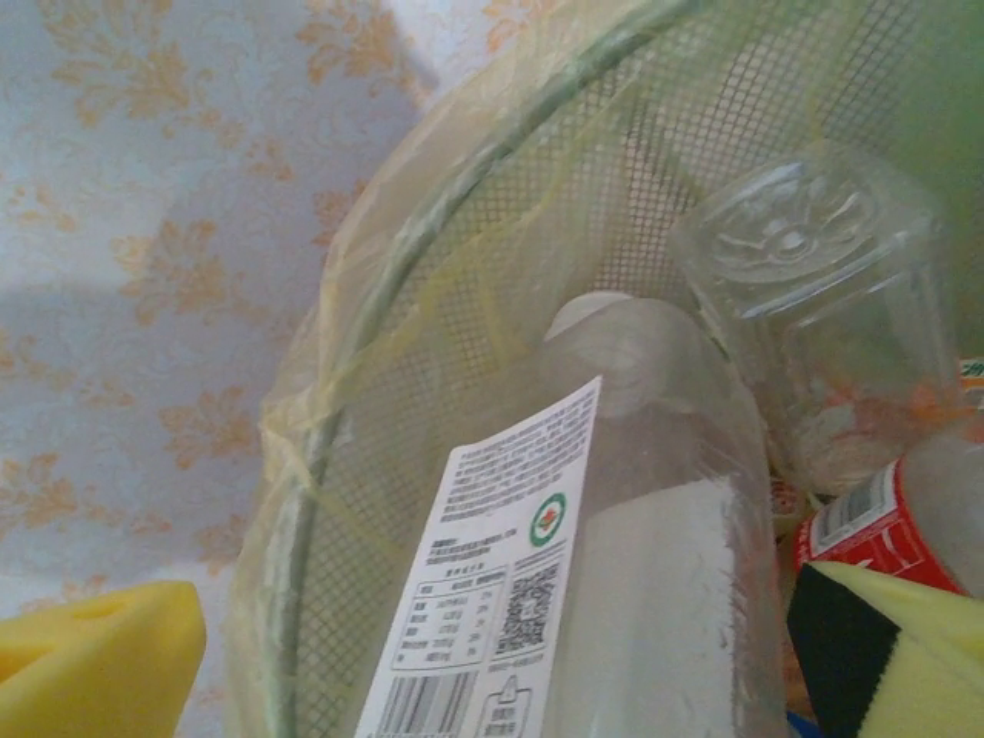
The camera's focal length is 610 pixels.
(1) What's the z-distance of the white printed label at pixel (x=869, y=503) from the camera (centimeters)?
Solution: 16.8
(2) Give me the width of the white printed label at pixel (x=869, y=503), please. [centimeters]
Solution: 1.1
